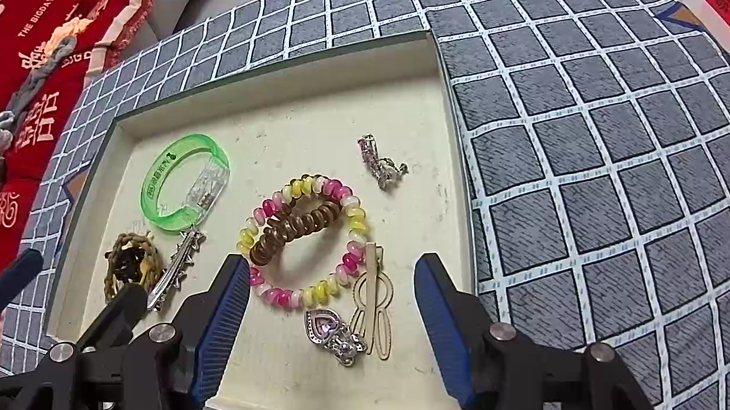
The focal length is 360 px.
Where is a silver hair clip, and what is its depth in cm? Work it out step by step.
Pixel: (384, 169)
Edge pixels: (358, 144), (398, 181)
Span in pixels = √((398 − 358)² + (181 − 144)²) = 54 px
True span ≈ 3.0 cm
Depth = focal length × true span / span in pixels = 360 × 3.0 / 54 = 20.0 cm
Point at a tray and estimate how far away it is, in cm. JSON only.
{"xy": [282, 122], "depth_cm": 24.8}
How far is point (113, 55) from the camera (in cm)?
102.6
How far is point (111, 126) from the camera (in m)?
0.29
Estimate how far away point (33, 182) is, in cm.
72.8
